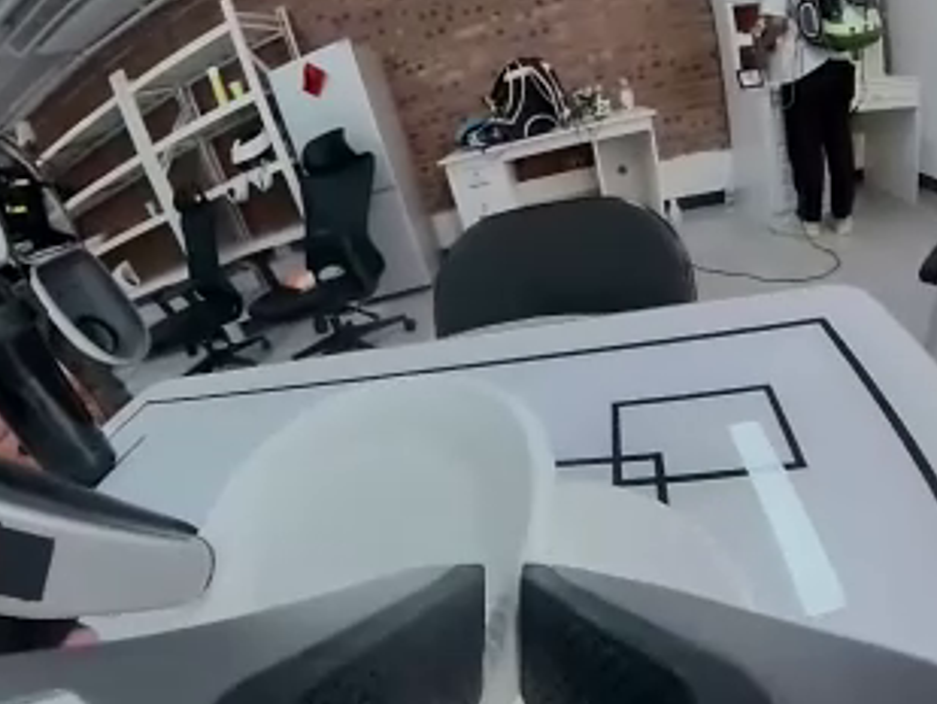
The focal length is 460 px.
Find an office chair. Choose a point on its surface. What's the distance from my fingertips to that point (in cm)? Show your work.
Where the fingertips would meet: pixel (476, 553), depth ≈ 10.7 cm
Office chair: pixel (565, 262), depth ≈ 70.4 cm
Ahead = object depth - fingertip depth = 70.4 - 10.7 = 59.7 cm
Right of the fingertips ≈ 10.1 cm
Down from the fingertips ≈ -17.0 cm
Total distance = √(ahead² + right² + down²) = √(59.7² + 10.1² + (-17.0)²) = 62.9 cm
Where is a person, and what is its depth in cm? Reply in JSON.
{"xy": [817, 59], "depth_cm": 166.6}
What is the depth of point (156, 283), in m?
2.970
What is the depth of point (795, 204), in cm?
219.1
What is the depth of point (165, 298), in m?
2.291
